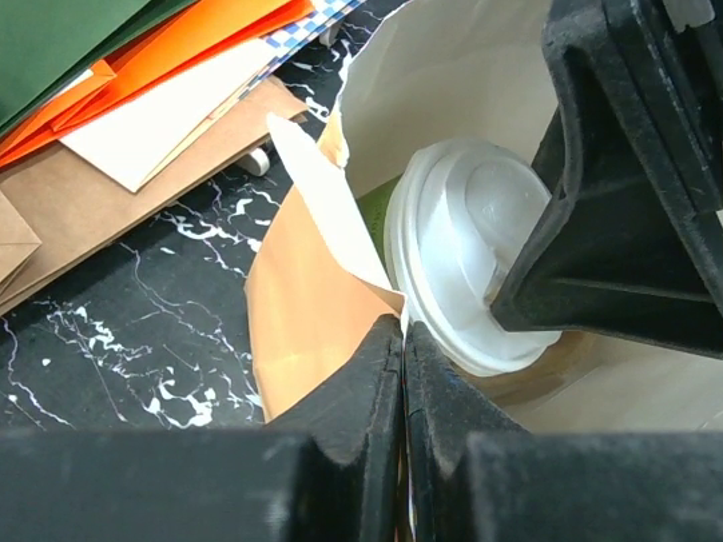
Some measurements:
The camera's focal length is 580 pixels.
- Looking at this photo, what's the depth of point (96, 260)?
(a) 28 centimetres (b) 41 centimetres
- b
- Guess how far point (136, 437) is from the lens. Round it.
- 4 centimetres
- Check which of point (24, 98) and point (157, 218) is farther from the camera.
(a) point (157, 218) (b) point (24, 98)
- a
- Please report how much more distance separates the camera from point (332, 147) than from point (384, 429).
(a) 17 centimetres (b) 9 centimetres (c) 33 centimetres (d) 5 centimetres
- b
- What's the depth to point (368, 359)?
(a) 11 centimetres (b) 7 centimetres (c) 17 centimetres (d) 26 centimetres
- a
